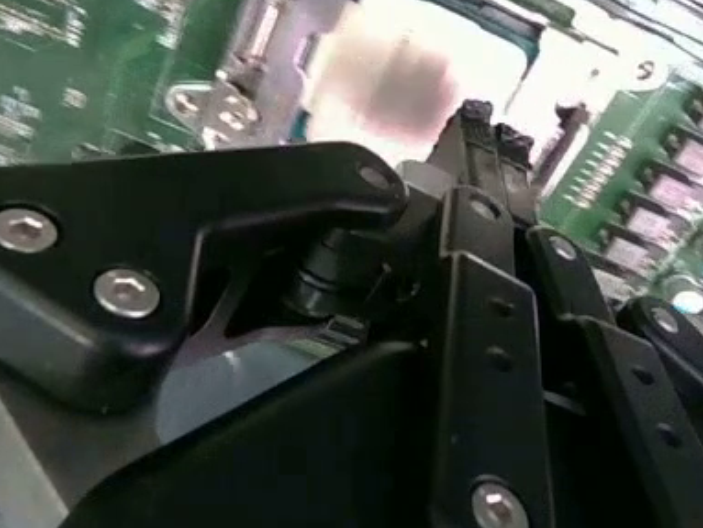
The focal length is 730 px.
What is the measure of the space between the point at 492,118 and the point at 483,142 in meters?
0.021

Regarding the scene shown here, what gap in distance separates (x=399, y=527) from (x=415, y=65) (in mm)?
114

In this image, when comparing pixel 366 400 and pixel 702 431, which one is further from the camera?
pixel 702 431

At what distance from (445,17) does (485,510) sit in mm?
115

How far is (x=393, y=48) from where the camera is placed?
0.514 ft

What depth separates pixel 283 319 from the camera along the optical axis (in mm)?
109

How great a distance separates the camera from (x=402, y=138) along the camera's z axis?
16.9 centimetres

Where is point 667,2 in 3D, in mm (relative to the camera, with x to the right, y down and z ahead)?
(69, -57, 150)

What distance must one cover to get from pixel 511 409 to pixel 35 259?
4.9cm

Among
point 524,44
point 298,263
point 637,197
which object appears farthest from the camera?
point 637,197

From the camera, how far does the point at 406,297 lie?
106mm

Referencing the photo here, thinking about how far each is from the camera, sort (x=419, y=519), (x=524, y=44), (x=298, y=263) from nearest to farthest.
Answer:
(x=419, y=519) → (x=298, y=263) → (x=524, y=44)

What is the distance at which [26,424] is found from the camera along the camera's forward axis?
0.071 m

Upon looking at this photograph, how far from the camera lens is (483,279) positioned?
95 millimetres

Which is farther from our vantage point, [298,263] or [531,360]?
[298,263]

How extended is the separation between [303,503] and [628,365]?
0.153 feet

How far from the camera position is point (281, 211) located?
96 mm

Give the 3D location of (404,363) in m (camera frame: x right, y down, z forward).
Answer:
(0.006, 0.012, 0.086)

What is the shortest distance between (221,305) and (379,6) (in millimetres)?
84

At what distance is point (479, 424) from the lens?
7.2 cm

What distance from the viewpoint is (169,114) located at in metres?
0.181

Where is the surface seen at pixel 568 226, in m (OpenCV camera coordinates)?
(0.057, -0.010, 0.187)

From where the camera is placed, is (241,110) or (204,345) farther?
(241,110)
